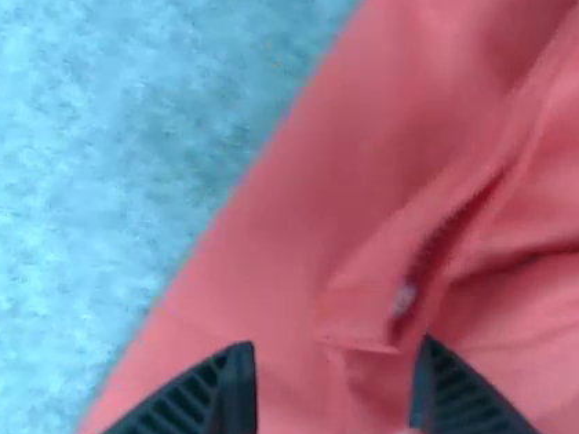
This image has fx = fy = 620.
Question: Depth of the red shirt near x=516, y=128 from the viewer?
Answer: 148 millimeters

Question: What's the distance from my viewpoint to the buttoned collar placket near x=403, y=302?
Answer: 156 millimeters

Question: If I drew a straight line from the spot at pixel x=232, y=134 to the red shirt near x=516, y=128, how long would it be?
Answer: 80 millimeters

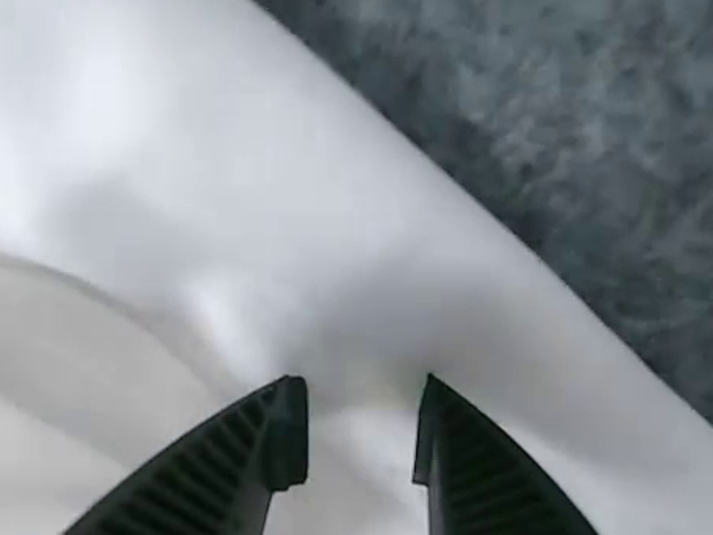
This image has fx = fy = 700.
Question: Depth of the white shirt near x=75, y=222 from the viewer?
Answer: 105 millimeters

Question: What's the distance from my viewpoint to the spot at pixel x=641, y=208?
Answer: 101 millimeters

Question: If I drew a straight line from the white shirt near x=75, y=222 to the spot at pixel x=71, y=122, how long would it be?
Answer: 15 millimeters

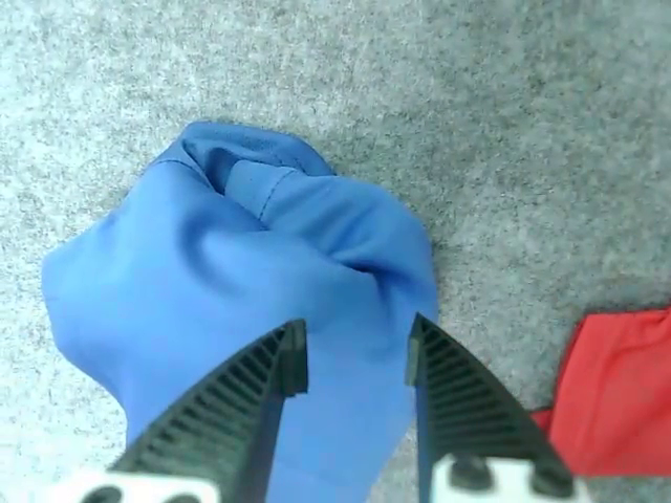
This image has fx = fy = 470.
Question: Depth of the spot at pixel x=68, y=287 from the viewer?
Answer: 161 millimeters

Question: What's the distance from my viewpoint to the spot at pixel x=478, y=371?
Answer: 102 millimeters

Question: If I drew a straight line from the spot at pixel x=478, y=371 to the blue shirt near x=232, y=272, how long would it be?
Answer: 73 millimeters

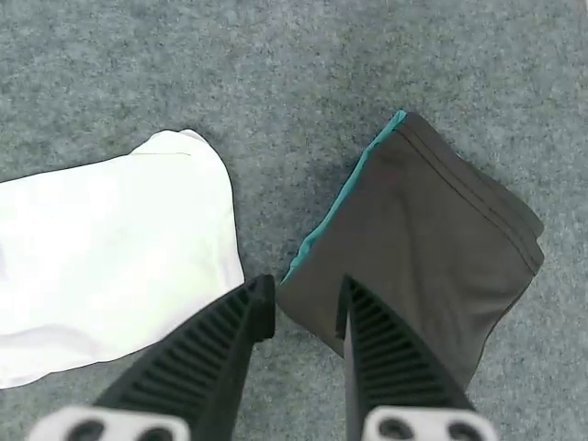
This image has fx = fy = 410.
Question: Depth of the white shirt near x=110, y=248 from the viewer?
Answer: 280 millimeters

Question: What's the distance from my viewpoint to the spot at pixel x=505, y=274?
Answer: 295 millimeters

Question: If I drew a straight line from the spot at pixel x=217, y=362 to the white shirt near x=110, y=248, how long would it be?
Answer: 218 millimeters

